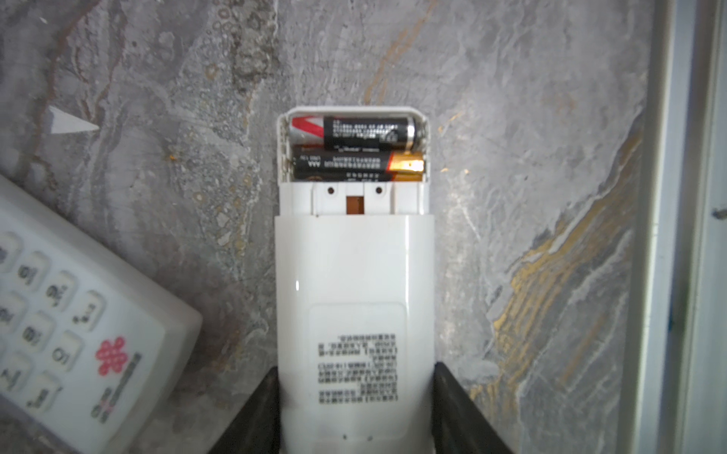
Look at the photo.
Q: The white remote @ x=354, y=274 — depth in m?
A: 0.082 m.
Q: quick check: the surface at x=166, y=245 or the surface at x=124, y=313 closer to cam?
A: The closer one is the surface at x=124, y=313.
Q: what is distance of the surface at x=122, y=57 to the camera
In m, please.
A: About 0.098 m from the camera.
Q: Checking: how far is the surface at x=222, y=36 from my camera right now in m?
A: Looks like 0.097 m.
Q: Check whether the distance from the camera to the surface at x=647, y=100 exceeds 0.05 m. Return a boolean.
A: True
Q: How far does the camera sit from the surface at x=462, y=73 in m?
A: It's roughly 0.097 m from the lens.
